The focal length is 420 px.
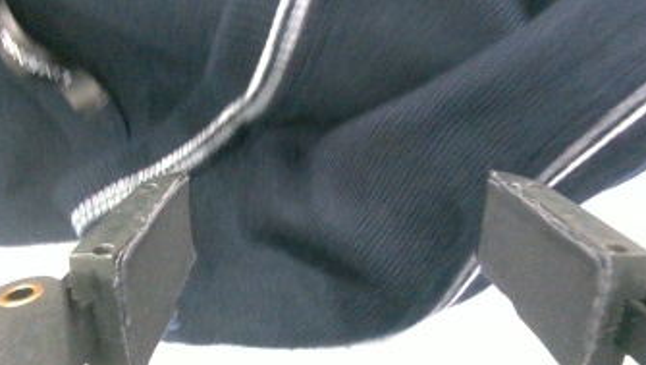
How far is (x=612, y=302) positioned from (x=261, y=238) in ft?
0.285

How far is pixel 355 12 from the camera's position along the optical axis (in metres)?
0.126

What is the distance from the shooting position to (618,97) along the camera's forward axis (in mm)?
124

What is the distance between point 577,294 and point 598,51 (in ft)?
0.279

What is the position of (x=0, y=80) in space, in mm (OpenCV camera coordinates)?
(-130, -41, 160)

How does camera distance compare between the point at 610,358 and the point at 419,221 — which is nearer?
the point at 610,358

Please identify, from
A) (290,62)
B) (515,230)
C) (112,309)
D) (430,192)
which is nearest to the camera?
(112,309)

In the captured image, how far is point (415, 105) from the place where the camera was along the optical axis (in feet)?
0.346

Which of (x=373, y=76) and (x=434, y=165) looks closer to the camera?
(x=434, y=165)

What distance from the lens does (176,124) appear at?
137 millimetres

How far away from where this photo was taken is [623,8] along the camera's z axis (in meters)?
0.111

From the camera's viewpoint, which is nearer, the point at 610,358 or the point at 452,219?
the point at 610,358

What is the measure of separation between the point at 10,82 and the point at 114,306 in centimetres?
14.5

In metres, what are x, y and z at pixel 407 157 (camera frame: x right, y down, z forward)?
(0.021, -0.006, 0.107)

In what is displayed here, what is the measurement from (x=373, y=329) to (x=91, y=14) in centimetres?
12.7

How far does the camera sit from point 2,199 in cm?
16.0

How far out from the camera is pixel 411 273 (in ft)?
0.363

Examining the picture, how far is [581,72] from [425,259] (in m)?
0.072

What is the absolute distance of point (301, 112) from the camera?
0.440 feet

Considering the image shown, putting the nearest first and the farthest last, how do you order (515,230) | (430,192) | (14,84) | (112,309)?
(112,309), (515,230), (430,192), (14,84)

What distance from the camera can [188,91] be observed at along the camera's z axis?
0.139m

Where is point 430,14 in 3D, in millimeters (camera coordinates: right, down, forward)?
(33, -52, 130)
